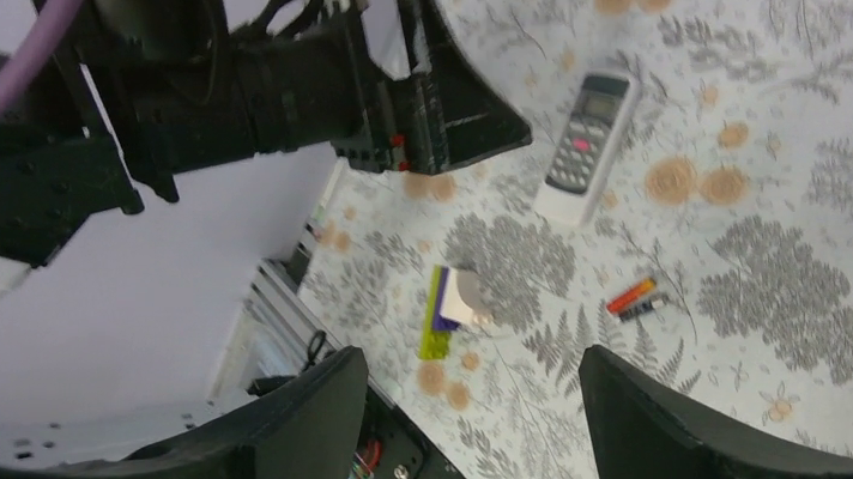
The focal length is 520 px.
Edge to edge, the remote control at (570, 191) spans 2 in.
